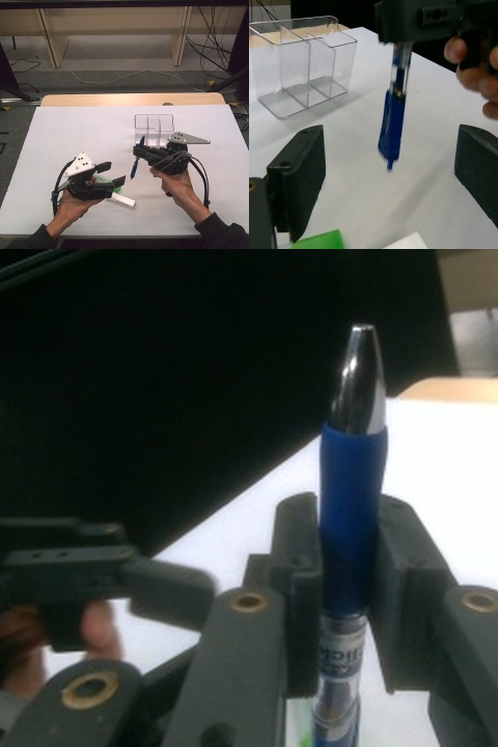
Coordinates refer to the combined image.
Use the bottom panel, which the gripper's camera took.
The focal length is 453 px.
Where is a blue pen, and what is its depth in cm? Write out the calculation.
Location: (349, 561)
Edges: (320, 535), (376, 536)
Size in pixels = sqrt((376 - 320)^2 + (536 - 535)^2) = 56 px
Actual size ≈ 1.0 cm
Depth = focal length * actual size / size in pixels = 453 * 1.0 / 56 = 8.1 cm
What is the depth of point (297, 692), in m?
0.075
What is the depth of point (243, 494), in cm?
52.8
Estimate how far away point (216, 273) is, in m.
1.122
